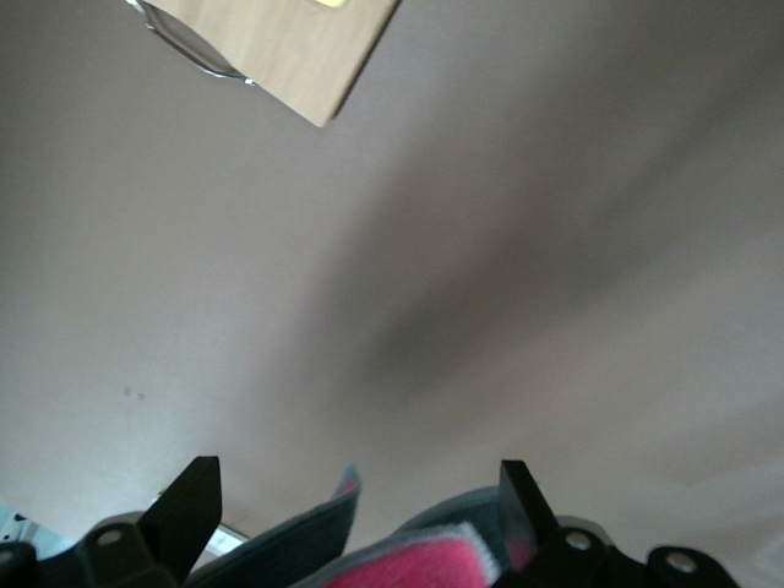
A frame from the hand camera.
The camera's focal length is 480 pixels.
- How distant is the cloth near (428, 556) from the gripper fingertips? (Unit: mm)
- 38 mm
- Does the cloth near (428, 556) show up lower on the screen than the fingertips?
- yes
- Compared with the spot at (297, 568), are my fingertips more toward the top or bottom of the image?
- top
